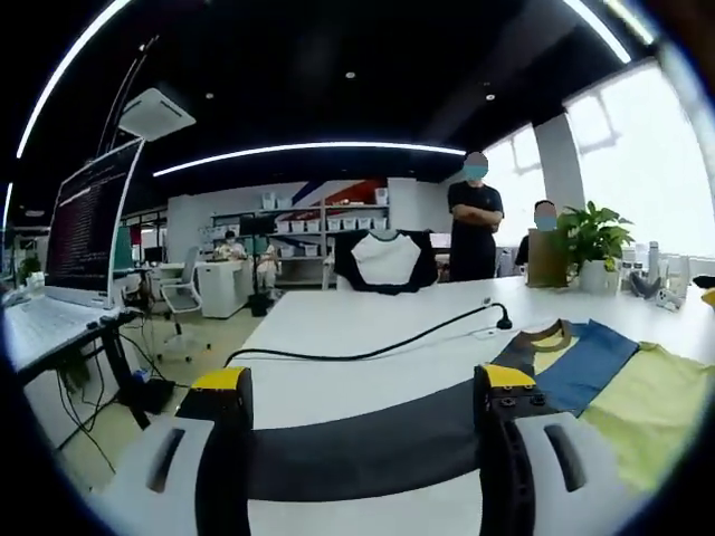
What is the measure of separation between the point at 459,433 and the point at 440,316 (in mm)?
399

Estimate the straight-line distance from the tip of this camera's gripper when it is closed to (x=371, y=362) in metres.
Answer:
0.24

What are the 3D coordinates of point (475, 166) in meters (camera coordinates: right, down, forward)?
(0.845, -0.757, 1.561)

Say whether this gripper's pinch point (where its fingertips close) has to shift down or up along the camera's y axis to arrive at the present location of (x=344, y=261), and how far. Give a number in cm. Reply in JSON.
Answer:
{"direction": "up", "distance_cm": 6.4}

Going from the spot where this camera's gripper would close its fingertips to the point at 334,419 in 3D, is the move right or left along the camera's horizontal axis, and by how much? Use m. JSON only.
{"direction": "left", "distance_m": 0.030}

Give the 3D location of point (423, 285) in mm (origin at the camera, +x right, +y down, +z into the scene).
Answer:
(251, 87, 992)

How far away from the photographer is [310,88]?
2.07 metres

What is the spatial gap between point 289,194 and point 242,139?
6.872 ft

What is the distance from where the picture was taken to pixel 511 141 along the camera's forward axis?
2.80 meters

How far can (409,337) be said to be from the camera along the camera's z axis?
1.430 feet

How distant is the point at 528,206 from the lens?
2.69 metres

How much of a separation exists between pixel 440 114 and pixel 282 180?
368.1cm

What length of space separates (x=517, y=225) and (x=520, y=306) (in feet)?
10.30

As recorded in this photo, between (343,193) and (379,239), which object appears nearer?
(379,239)

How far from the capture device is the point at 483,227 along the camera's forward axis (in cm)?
159.3

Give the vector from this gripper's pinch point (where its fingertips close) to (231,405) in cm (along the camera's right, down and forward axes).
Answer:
(-4.9, 0.4, -5.7)

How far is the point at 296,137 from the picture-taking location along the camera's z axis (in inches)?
129.24

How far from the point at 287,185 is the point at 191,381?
15.286 ft

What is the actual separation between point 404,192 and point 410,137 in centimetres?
169.6

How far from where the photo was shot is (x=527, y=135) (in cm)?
238.6

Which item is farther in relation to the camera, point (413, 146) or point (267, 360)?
point (413, 146)

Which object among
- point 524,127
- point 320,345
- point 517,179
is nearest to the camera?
point 320,345

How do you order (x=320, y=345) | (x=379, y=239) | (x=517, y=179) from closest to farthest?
(x=320, y=345), (x=379, y=239), (x=517, y=179)

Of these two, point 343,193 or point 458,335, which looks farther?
point 343,193

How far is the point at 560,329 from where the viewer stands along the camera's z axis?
33.6 centimetres

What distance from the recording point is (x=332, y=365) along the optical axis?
0.33m

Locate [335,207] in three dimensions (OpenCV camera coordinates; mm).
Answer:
(-646, -1249, 4940)
